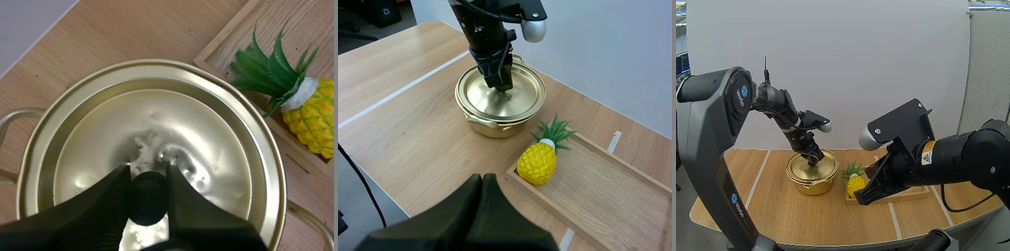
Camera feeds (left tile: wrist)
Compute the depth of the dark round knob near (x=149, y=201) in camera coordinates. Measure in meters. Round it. 0.12 m
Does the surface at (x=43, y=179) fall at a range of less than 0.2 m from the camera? yes
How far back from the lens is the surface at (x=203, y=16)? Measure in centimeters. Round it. 22 cm
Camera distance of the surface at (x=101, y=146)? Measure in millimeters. 143 mm
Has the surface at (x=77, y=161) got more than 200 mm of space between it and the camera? no
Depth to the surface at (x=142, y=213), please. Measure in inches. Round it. 5 in
